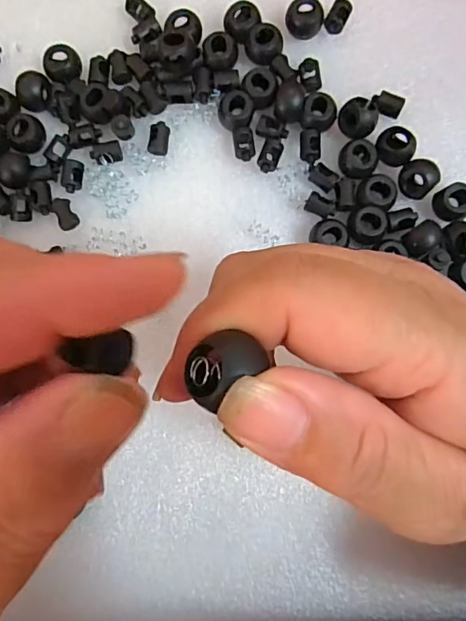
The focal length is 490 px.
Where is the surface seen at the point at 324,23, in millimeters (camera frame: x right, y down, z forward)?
(44, -139, 244)

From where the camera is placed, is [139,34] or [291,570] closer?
[291,570]

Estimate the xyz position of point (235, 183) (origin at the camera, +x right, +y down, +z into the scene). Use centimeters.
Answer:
(0.1, -6.2, 24.1)

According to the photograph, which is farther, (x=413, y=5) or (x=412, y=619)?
(x=413, y=5)

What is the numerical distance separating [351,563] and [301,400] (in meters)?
0.158

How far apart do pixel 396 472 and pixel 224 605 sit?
0.157 meters

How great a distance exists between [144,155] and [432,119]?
0.460 feet

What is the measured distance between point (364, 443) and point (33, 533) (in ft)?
0.207

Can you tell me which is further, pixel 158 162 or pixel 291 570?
pixel 158 162

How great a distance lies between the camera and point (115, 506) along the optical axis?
0.222 metres

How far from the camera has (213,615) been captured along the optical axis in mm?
214

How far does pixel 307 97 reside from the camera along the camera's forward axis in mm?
232

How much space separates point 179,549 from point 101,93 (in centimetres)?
21.5

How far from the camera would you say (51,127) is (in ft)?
0.814

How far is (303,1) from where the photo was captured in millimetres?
240

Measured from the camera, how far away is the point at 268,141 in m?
0.236

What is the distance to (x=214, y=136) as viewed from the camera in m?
0.243

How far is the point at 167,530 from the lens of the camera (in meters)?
0.221

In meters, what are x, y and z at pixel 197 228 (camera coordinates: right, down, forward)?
(-0.018, -0.039, 0.239)

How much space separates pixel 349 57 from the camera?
248mm

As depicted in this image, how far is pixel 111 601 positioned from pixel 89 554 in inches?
0.90
